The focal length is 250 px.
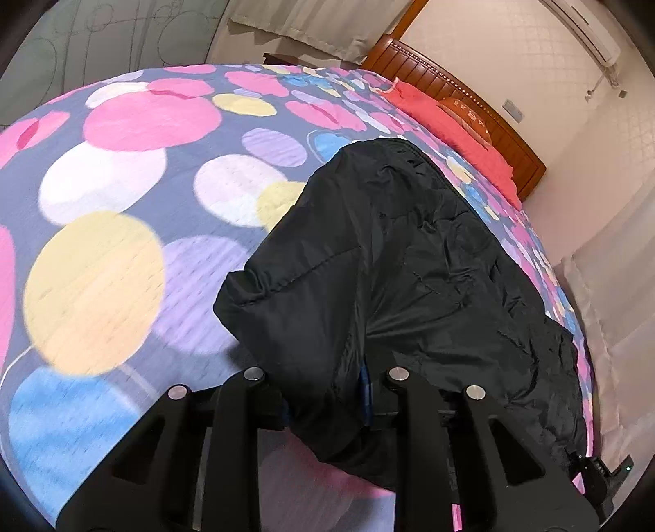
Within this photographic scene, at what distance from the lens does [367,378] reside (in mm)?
78

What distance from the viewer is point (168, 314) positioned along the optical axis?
11.4cm

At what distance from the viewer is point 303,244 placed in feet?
0.386

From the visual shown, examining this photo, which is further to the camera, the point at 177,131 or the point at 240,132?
the point at 240,132

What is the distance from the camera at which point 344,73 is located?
0.952 m

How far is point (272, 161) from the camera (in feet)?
0.774

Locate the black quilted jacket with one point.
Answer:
(409,278)

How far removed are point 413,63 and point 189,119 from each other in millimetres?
1628

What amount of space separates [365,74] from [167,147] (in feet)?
4.841

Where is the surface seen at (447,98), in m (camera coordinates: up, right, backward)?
(0.899, 0.639, -1.037)

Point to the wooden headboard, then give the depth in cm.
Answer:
(424,73), 118.4 cm

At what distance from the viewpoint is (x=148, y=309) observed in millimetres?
109

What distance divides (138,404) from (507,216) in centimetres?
102.8

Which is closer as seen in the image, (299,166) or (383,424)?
(383,424)

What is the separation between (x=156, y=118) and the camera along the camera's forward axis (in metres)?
0.193

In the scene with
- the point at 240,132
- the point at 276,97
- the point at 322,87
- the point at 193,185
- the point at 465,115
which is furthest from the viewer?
the point at 465,115

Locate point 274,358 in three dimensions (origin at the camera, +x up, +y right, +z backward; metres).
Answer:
(-0.035, -0.020, -0.088)

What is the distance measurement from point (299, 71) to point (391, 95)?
0.692 metres

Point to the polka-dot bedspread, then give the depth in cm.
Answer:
[122,172], 14.0 cm

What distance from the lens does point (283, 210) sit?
0.201 meters
